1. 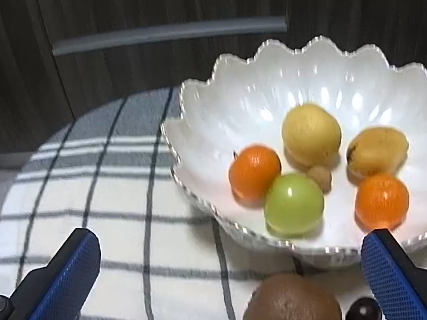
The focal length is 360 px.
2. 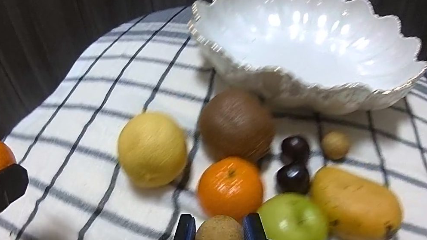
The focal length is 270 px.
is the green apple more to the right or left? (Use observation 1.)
right
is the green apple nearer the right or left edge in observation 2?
right
